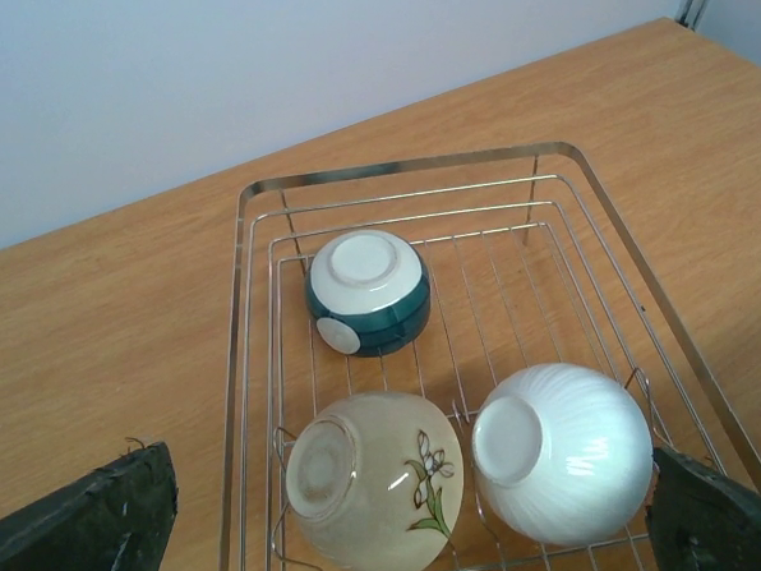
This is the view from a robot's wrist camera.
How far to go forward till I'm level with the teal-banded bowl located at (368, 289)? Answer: Around 291 mm to go.
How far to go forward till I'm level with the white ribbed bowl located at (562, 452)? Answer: Around 146 mm to go.
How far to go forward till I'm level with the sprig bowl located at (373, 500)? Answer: Around 123 mm to go.
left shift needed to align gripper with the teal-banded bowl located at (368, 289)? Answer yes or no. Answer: Yes.
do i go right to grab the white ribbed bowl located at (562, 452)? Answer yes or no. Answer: Yes.
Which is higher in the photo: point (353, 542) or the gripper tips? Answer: In the photo, the gripper tips appear higher than point (353, 542).
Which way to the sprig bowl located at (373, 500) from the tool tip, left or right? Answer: From what I can see, left.
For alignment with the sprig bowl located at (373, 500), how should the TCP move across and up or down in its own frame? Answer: To line the gripper up with the sprig bowl located at (373, 500) in its own frame, it should move 19 mm to the left and 139 mm down.
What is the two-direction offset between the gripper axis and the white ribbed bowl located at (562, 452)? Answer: Shift 86 mm to the right and 126 mm down.
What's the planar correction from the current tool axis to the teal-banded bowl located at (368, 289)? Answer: The sideways and vertical offset from the gripper's axis to the teal-banded bowl located at (368, 289) is 34 mm to the left and 92 mm down.
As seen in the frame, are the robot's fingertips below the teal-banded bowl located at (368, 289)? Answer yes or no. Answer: Yes.
